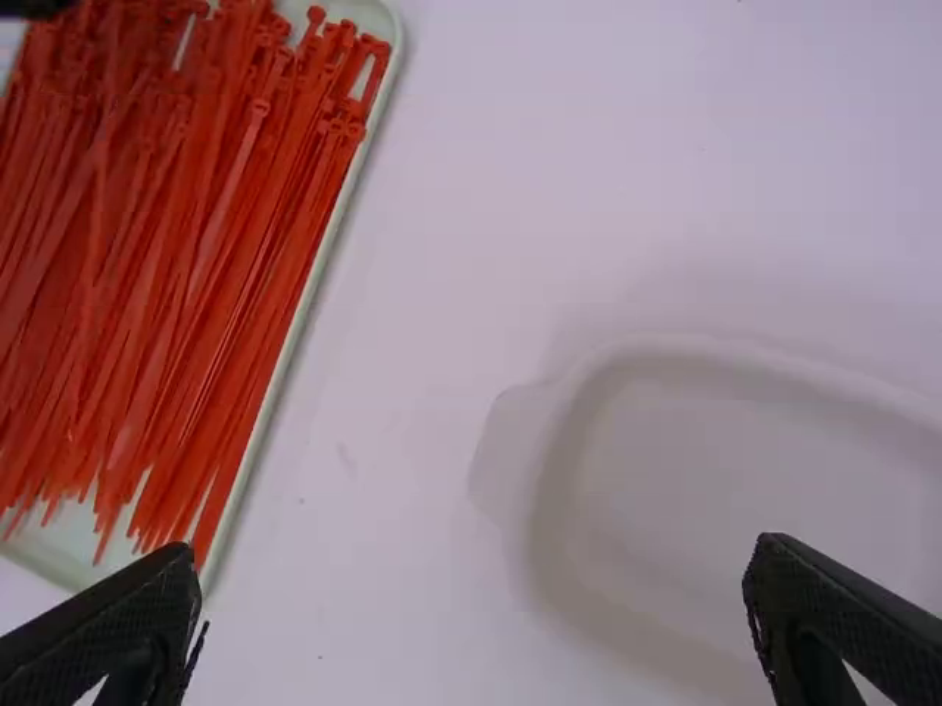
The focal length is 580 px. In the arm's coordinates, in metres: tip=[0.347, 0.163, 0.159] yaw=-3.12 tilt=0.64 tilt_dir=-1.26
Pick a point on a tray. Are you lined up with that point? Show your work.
Tray: pixel (66, 558)
Going straight down, the gripper lands at: (560, 491)
Offset right in the image ≈ -0.288 m
Offset up in the image ≈ -0.041 m
Image right, in the arm's axes = (cos(yaw), sin(yaw)) = (cos(-3.12), sin(-3.12)) = (-1.000, -0.022)
Image up, in the arm's axes = (-sin(yaw), cos(yaw)) = (0.022, -1.000)
Move = offset right × image right + offset up × image up = -0.288 × (-1.000, -0.022) + (-0.041) × (0.022, -1.000) = (0.287, 0.047) m
New position = tip + move = (0.347, 0.163) + (0.287, 0.047) = (0.634, 0.210) m
Length of the move = √(0.287² + 0.047²) = 0.291 m
Lined up (within 0.02 m)? 0.291 ≥ 0.02, so no
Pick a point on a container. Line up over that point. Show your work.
Container: pixel (708, 487)
Going straight down, the gripper lands at: (560, 491)
Offset right in the image ≈ 0.067 m
Offset up in the image ≈ 0.001 m
Image right, in the arm's axes = (cos(yaw), sin(yaw)) = (cos(-3.12), sin(-3.12)) = (-1.000, -0.022)
Image up, in the arm's axes = (-sin(yaw), cos(yaw)) = (0.022, -1.000)
Move = offset right × image right + offset up × image up = 0.067 × (-1.000, -0.022) + 0.001 × (0.022, -1.000) = (-0.067, -0.002) m
New position = tip + move = (0.347, 0.163) + (-0.067, -0.002) = (0.280, 0.161) m
Length of the move = √((-0.067)² + (-0.002)²) = 0.067 m
Lined up already (within 0.02 m)? 0.067 ≥ 0.02, so no
